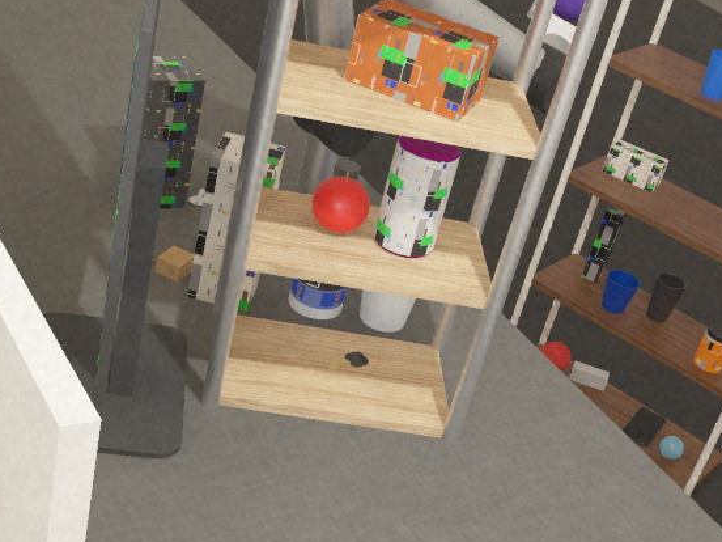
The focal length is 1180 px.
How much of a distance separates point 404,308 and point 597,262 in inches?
61.10

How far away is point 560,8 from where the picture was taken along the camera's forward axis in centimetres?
170.4

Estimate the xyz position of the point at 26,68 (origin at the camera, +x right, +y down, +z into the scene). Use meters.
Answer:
(-0.528, -0.319, 1.865)

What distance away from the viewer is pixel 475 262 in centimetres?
126.8

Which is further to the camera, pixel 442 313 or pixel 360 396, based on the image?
pixel 442 313

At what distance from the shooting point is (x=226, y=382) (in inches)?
50.46

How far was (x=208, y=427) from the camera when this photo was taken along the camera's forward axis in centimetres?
123.2

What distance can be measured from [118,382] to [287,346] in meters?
0.221

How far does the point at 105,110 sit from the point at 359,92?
770 mm

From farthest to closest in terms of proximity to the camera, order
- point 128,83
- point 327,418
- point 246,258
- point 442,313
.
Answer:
point 128,83 > point 442,313 > point 327,418 > point 246,258

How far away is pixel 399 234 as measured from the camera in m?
1.227

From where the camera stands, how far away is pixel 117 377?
47.89 inches

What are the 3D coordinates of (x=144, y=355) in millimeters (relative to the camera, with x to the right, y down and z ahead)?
(-238, 93, 1295)

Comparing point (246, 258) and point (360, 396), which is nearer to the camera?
point (246, 258)

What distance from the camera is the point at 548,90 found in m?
1.452

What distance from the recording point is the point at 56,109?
1.769m

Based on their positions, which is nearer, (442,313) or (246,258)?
(246,258)

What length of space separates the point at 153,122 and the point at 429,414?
525 millimetres

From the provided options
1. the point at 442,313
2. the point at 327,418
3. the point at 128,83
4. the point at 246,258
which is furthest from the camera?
the point at 128,83

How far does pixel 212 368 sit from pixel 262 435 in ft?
0.288

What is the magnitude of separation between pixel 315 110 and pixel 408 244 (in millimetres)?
205

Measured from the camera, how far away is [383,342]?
1.414 m

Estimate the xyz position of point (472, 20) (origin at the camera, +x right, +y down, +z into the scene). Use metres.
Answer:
(0.133, -0.297, 1.411)
